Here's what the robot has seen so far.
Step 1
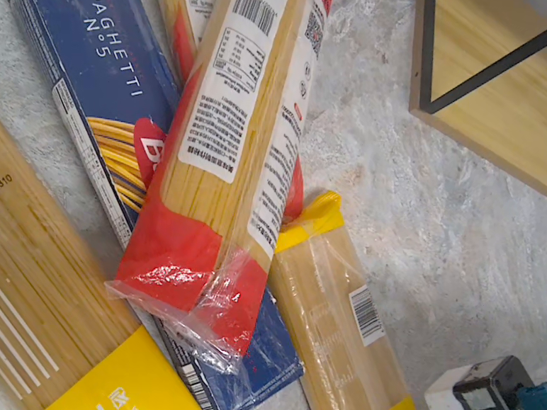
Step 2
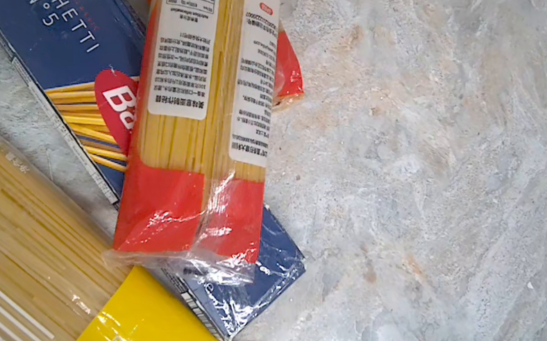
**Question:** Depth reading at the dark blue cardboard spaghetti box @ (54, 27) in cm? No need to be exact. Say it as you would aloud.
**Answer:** Twenty-seven centimetres

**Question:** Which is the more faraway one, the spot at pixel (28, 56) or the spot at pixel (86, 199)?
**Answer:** The spot at pixel (86, 199)

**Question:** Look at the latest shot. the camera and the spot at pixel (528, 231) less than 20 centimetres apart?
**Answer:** Nope

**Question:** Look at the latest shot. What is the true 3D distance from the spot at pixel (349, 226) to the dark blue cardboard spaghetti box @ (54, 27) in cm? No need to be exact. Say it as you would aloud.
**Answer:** Twenty-five centimetres

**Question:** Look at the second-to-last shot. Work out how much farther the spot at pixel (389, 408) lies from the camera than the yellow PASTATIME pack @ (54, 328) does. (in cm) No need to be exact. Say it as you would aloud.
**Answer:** Twelve centimetres

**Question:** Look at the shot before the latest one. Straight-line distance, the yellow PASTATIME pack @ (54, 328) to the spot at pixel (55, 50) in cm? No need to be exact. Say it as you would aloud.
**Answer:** Fourteen centimetres

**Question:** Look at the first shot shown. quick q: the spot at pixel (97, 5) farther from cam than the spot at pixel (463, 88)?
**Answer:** Nope

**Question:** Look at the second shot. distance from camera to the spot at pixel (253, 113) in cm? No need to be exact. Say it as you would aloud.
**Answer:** Twenty-nine centimetres

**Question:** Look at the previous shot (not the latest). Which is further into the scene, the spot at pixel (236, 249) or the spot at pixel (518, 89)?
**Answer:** The spot at pixel (518, 89)

